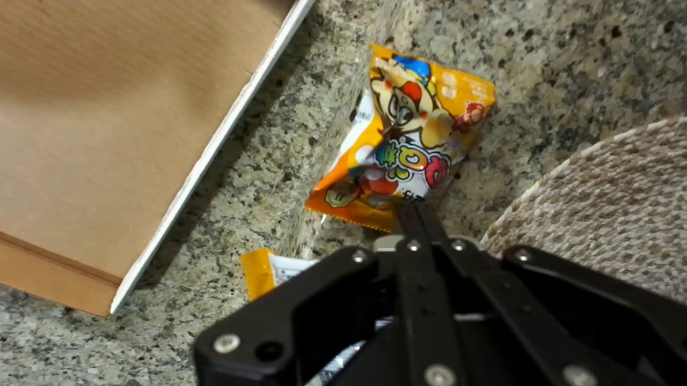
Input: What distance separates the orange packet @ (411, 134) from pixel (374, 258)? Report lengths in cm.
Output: 12.1 cm.
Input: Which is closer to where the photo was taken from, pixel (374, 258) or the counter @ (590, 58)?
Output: Pixel (374, 258).
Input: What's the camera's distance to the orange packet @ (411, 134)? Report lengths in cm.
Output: 22.9 cm.
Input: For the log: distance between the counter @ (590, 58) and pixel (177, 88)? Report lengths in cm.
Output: 30.4 cm.
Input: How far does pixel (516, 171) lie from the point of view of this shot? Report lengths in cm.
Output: 27.8 cm.
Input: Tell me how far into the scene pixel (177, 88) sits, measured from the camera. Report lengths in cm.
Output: 32.0 cm.
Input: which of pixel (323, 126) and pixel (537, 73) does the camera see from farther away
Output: Pixel (323, 126).
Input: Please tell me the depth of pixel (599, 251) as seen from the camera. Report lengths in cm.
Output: 31.3 cm.
